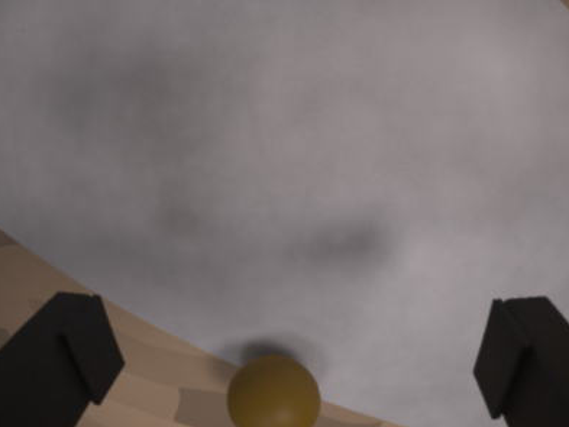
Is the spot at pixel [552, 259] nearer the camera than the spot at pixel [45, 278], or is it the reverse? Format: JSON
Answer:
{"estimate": "spot at pixel [552, 259]"}
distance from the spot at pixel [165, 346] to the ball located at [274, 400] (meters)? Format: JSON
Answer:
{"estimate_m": 0.074}
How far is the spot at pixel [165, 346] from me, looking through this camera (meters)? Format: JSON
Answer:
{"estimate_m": 0.178}
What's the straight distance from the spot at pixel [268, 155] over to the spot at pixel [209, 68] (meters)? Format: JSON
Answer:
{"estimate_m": 0.038}
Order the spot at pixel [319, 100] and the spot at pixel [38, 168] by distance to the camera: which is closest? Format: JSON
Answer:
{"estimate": "spot at pixel [319, 100]"}
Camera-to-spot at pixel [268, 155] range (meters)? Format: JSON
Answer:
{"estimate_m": 0.130}
